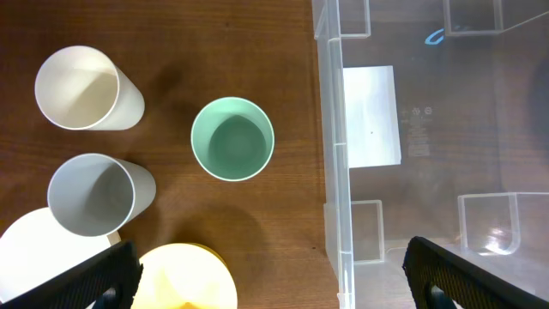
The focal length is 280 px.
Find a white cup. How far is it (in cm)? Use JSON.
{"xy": [88, 97], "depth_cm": 31.1}
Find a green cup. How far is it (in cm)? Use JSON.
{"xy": [232, 132], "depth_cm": 33.4}
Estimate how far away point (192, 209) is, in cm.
33.6
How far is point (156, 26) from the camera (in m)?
0.344
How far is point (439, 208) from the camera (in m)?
0.347
